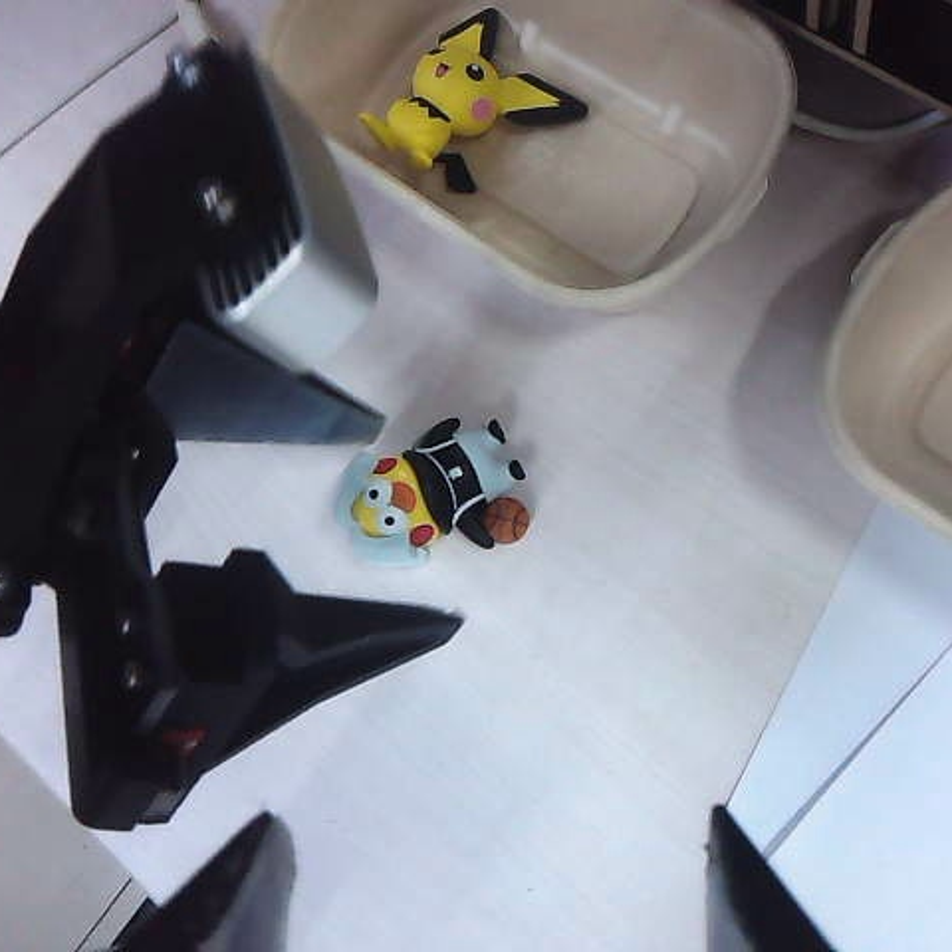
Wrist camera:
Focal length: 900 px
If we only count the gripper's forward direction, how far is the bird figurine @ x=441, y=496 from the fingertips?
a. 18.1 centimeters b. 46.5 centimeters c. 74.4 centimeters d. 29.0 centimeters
a
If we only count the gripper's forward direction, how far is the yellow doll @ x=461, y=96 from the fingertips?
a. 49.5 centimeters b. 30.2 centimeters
b
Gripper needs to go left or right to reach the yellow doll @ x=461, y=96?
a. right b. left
b
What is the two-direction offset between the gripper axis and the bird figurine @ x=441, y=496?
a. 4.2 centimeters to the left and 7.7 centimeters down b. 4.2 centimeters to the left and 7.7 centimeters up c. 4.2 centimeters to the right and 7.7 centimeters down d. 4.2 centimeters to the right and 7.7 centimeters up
a
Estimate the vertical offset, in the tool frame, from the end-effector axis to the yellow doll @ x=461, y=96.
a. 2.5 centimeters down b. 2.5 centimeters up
b
